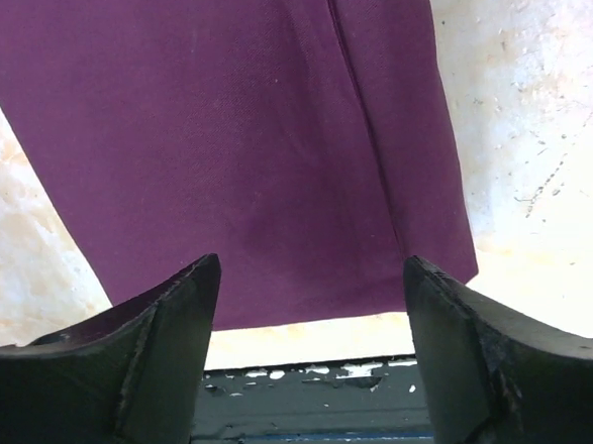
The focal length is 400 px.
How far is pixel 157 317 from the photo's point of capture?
3.64 inches

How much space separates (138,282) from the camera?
0.210 meters

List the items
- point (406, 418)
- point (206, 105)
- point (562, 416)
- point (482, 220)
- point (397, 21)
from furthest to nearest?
point (406, 418)
point (482, 220)
point (206, 105)
point (397, 21)
point (562, 416)

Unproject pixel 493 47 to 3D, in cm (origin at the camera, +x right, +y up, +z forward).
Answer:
(9.1, 8.1, 17.7)

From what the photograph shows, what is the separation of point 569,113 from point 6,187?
347 mm

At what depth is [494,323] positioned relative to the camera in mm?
82

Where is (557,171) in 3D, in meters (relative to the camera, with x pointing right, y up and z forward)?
(0.130, 0.025, 0.190)

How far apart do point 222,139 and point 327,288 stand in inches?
3.19

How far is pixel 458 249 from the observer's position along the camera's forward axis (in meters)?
0.177

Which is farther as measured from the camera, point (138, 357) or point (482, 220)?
point (482, 220)

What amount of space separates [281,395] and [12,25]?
27.0 cm

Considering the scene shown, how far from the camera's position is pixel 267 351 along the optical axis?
0.926 ft

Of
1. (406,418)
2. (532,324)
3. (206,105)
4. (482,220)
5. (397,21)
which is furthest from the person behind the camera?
(406,418)

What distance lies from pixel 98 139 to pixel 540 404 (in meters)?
0.189

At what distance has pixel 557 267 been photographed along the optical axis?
0.209 meters

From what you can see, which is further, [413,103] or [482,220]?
[482,220]

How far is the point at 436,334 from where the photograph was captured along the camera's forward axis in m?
0.107

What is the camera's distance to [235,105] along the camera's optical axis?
0.159 meters

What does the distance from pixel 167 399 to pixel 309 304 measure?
9.9 cm

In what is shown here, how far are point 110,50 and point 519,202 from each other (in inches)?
8.11

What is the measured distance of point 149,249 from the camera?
0.651 ft

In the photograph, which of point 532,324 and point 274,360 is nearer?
point 532,324

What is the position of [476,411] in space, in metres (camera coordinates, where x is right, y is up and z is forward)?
(0.038, -0.040, 0.082)
